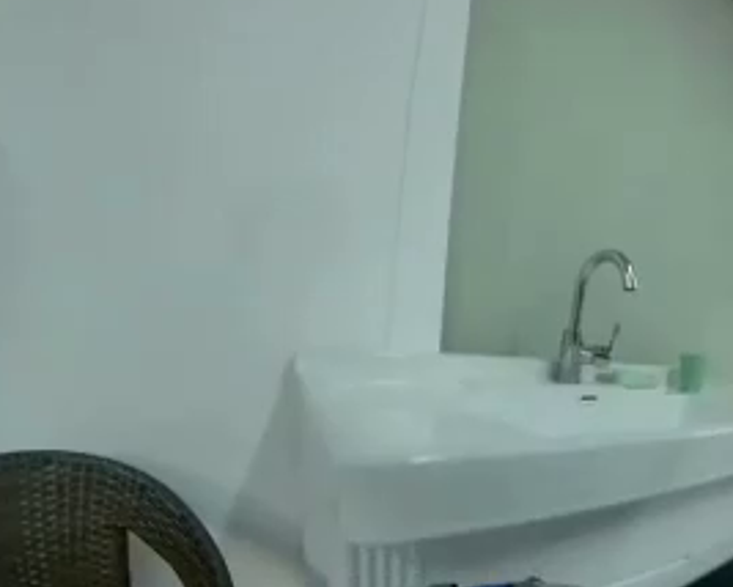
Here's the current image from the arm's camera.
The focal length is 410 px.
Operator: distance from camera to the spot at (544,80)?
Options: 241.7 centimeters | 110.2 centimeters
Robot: 110.2 centimeters
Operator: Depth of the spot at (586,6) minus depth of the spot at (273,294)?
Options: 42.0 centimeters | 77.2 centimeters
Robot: 42.0 centimeters
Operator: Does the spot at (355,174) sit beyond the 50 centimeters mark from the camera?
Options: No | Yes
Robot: Yes
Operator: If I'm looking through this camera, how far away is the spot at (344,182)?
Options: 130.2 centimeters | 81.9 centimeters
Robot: 81.9 centimeters
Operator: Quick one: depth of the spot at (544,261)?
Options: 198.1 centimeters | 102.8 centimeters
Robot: 102.8 centimeters
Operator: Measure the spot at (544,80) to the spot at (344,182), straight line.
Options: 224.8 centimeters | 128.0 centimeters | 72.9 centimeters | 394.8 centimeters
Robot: 72.9 centimeters
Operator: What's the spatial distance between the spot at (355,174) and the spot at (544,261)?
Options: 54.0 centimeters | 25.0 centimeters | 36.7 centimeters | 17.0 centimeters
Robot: 54.0 centimeters
